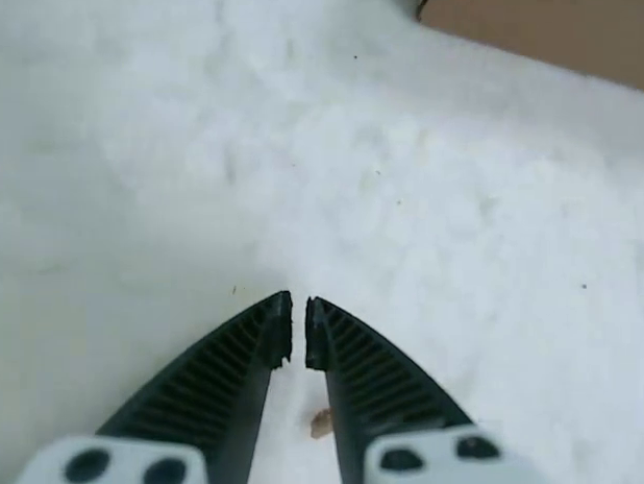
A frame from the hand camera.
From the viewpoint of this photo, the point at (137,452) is 7.5 cm away.
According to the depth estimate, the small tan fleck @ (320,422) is 16.2 cm from the camera.
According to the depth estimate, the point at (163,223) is 16.1 cm from the camera.
